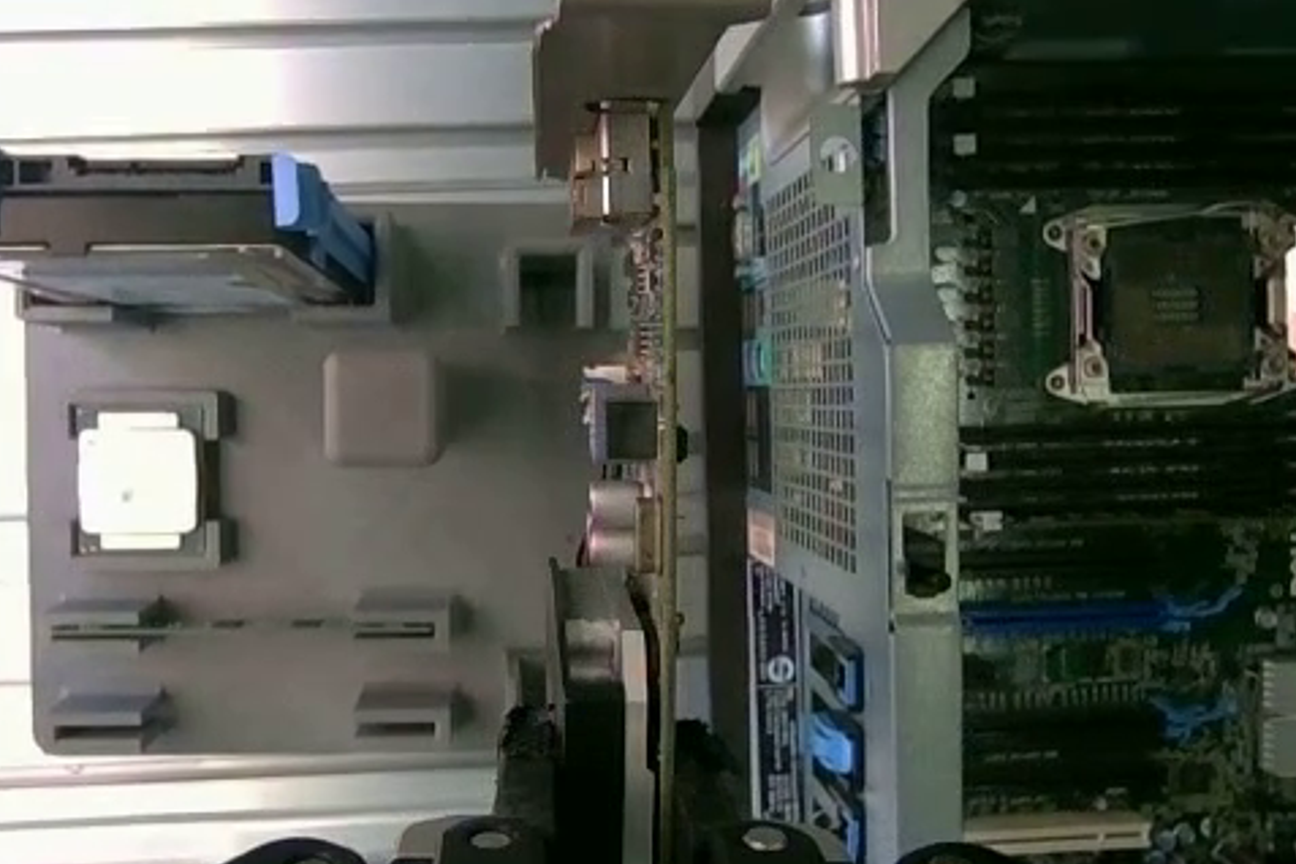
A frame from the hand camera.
In this image, is the CPU socket at (1177,297) narrower than 20 centimetres? True or false?
True
Tell me the distance from the viewpoint to the CPU socket at (1177,297).
40.0 centimetres
